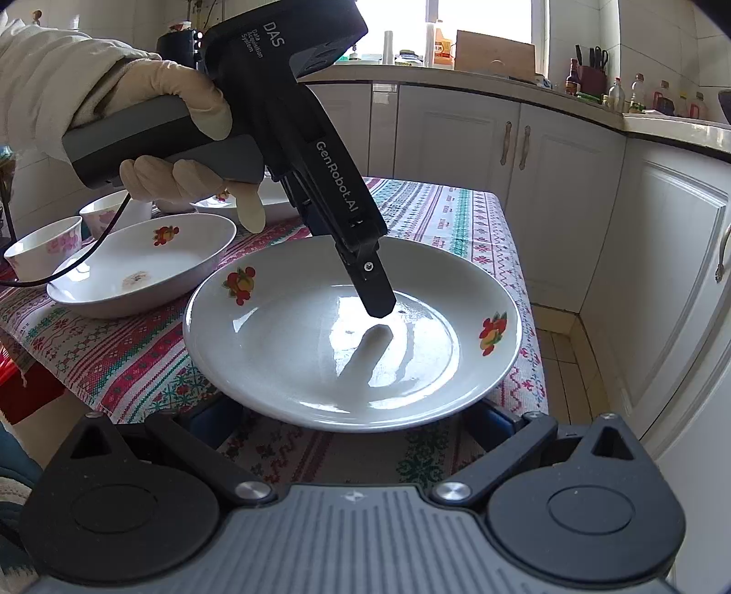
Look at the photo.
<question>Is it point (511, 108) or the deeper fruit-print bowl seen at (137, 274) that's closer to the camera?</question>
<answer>deeper fruit-print bowl seen at (137, 274)</answer>
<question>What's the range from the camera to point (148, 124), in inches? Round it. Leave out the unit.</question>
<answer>5</answer>
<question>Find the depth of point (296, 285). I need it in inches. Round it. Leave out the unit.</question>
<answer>8</answer>
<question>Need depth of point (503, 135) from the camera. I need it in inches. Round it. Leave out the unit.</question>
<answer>34</answer>
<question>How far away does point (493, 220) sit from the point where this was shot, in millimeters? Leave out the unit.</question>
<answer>411</answer>
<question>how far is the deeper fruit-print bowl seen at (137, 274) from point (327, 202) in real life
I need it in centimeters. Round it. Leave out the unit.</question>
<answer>23</answer>
